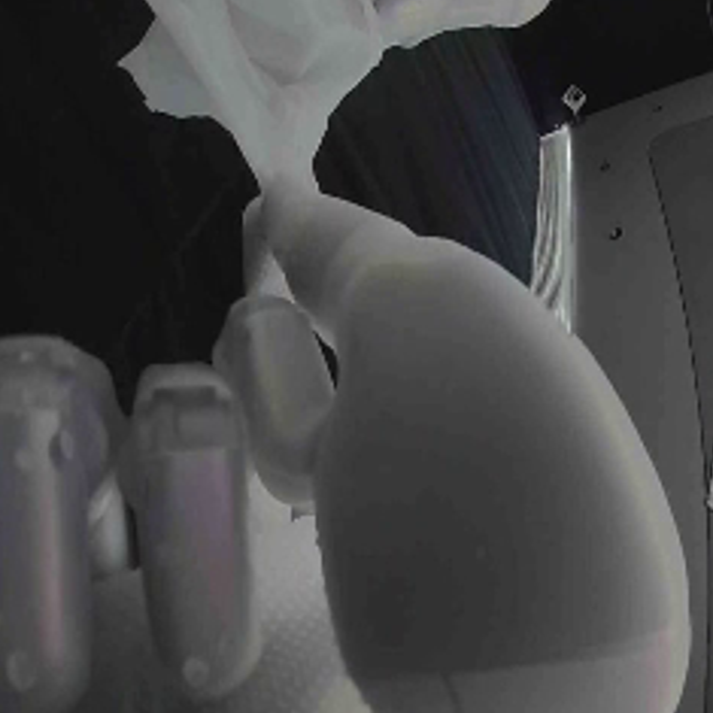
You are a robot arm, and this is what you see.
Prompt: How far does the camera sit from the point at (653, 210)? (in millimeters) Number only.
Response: 2038

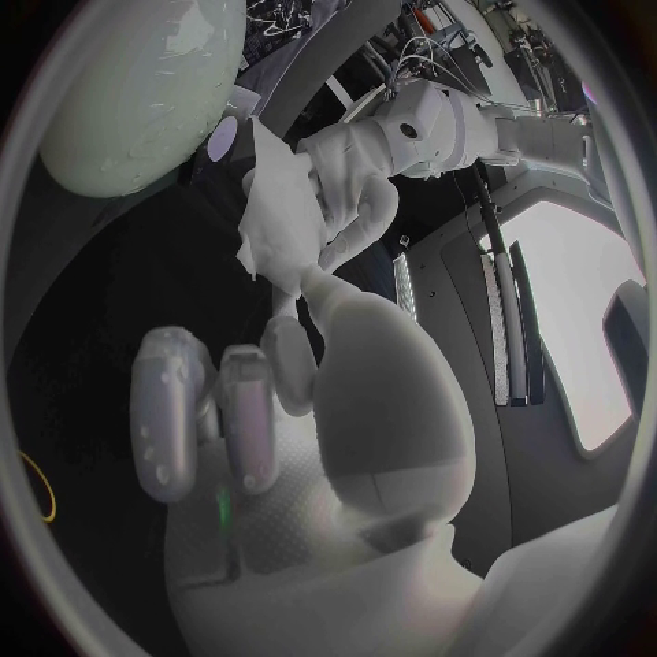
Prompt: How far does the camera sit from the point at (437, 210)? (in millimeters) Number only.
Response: 2685

